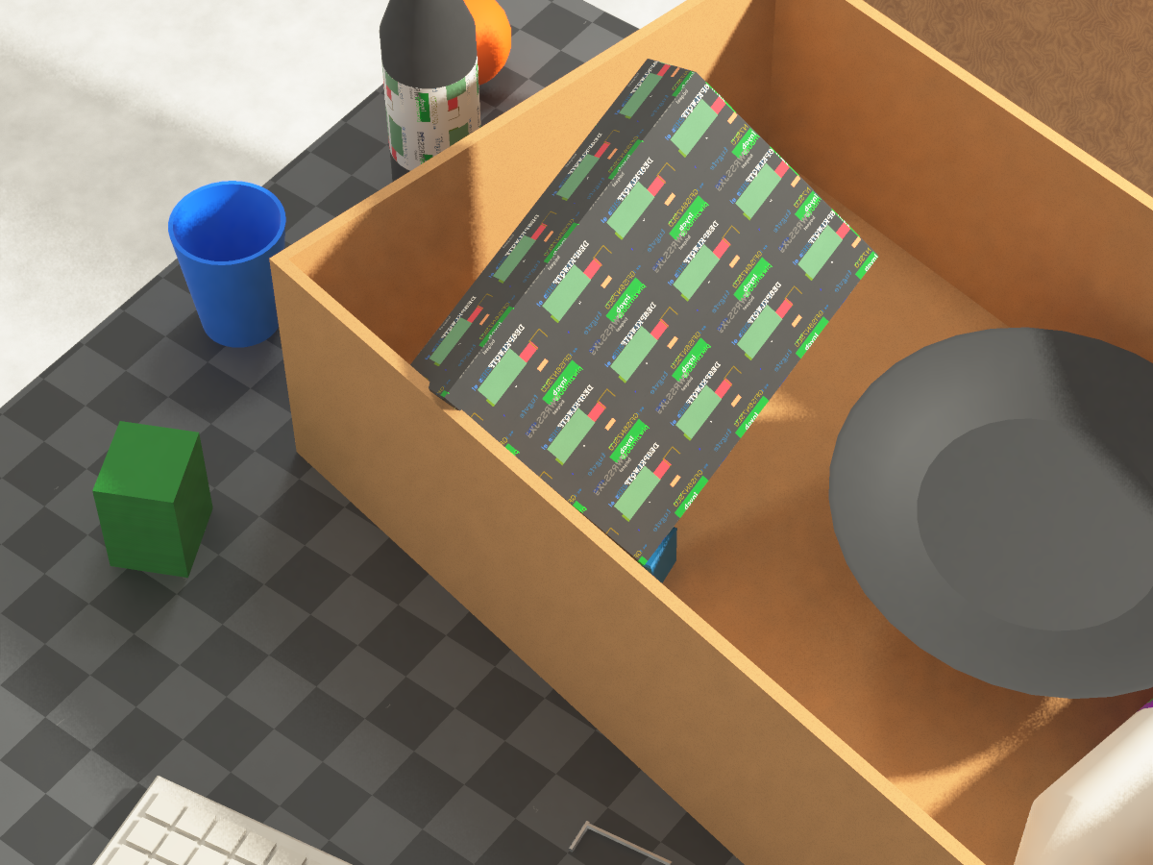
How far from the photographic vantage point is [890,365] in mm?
1687

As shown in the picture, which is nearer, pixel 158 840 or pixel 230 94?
pixel 158 840

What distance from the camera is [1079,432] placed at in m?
1.56

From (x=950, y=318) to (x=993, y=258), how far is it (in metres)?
0.05

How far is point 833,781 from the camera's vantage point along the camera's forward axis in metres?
1.32

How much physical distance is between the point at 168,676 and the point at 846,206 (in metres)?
0.55

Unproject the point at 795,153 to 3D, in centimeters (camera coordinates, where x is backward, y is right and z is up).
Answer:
(-178.8, 14.4, 18.4)

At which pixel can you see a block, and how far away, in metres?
[153,499], 1.539 metres

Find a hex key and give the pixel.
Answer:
[616,839]

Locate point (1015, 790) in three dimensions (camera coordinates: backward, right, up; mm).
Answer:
(-1488, 240, -196)

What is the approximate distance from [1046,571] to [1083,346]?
148mm

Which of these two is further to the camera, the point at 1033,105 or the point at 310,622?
the point at 1033,105

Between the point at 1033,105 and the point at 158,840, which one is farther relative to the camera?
the point at 1033,105

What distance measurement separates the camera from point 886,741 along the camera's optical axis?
4.951 feet

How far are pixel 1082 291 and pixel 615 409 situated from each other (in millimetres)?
321

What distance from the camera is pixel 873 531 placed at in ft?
4.92

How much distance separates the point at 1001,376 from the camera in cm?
156.5

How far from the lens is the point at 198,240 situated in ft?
5.56

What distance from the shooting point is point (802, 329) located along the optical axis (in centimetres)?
153.9
